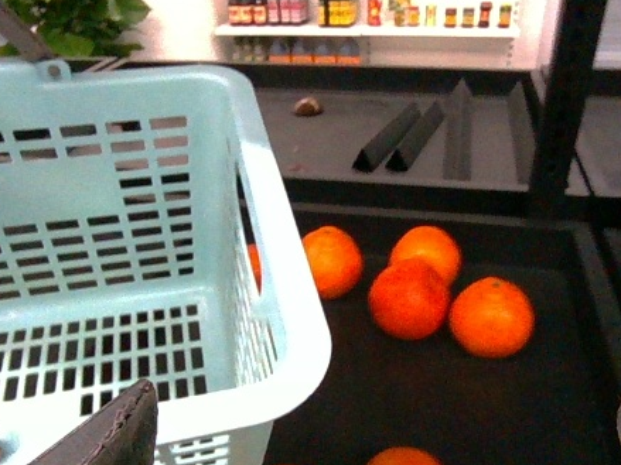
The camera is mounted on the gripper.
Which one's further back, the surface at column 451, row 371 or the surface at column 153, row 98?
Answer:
surface at column 451, row 371
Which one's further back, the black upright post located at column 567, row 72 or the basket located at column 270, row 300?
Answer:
black upright post
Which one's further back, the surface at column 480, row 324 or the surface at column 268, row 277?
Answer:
surface at column 480, row 324
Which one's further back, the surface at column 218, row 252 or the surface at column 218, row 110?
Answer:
surface at column 218, row 252
